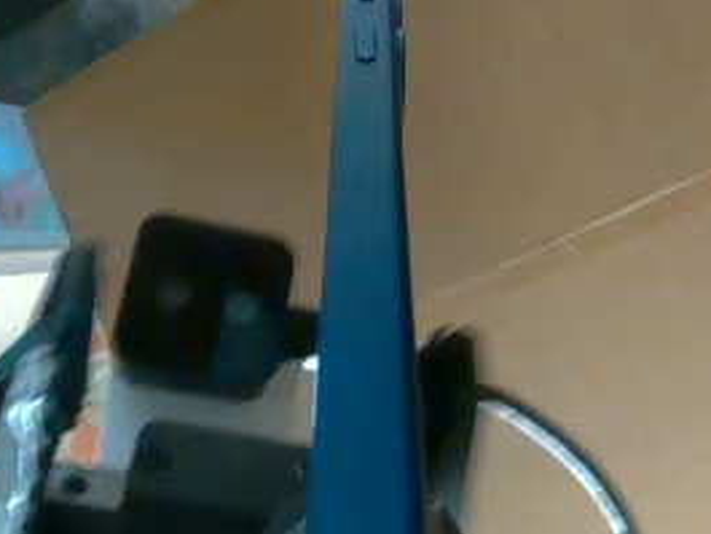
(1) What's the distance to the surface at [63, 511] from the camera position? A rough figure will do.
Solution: That's 8 in.
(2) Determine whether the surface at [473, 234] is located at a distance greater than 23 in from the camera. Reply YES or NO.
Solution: YES
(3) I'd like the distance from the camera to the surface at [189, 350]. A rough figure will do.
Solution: The surface at [189, 350] sits about 9 in away.
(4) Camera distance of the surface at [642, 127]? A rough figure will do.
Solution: Depth: 31 in.
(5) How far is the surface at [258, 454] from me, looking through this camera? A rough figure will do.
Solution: Roughly 8 in from the viewpoint.
